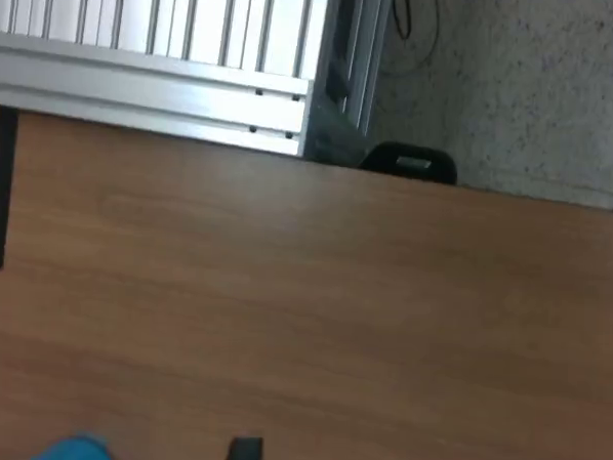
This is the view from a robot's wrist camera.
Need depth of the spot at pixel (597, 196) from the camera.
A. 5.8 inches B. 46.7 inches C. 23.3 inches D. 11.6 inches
B
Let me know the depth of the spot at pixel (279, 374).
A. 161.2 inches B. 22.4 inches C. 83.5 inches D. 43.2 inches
B
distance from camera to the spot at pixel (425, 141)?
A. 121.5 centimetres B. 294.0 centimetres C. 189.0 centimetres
A
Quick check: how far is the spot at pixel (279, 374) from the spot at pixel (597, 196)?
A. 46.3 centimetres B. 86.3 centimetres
B
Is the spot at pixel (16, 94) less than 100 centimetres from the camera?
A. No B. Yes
B
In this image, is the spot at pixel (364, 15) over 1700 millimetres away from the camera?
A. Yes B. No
B
